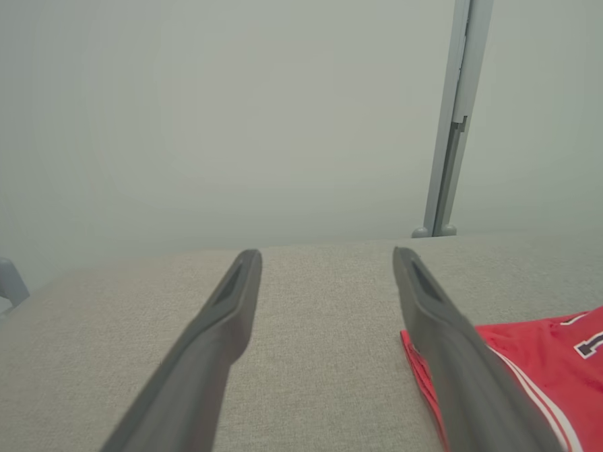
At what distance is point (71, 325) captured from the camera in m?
0.364

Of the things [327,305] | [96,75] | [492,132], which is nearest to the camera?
[327,305]

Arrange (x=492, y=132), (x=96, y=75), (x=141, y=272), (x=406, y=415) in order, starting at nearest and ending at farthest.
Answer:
(x=406, y=415) < (x=141, y=272) < (x=96, y=75) < (x=492, y=132)

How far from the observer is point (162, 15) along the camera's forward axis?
23.17 inches

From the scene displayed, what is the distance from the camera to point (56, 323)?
0.370 metres

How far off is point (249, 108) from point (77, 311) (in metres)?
0.454

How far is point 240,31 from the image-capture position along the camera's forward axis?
60.7 centimetres

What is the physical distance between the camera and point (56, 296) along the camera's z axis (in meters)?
0.419

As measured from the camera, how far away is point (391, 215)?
777 millimetres

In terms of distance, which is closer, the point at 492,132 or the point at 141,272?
the point at 141,272

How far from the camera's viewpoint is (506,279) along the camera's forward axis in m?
0.370

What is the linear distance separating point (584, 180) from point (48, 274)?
51.27 inches

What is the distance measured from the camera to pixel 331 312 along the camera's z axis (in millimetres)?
339

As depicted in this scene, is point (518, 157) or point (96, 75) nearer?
point (96, 75)

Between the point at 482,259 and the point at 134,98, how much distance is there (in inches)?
25.98

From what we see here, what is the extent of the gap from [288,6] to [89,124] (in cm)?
43.1

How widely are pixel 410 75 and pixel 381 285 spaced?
1.577ft

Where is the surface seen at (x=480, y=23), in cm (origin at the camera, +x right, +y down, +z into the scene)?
(35.3, -40.3, 61.5)

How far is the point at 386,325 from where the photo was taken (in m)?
0.315

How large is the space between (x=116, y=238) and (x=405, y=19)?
0.750m

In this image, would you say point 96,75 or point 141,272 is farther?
point 96,75

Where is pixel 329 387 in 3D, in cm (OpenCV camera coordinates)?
(2.3, 13.1, 26.0)

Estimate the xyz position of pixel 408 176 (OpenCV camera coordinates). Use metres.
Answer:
(0.248, -0.114, 0.739)
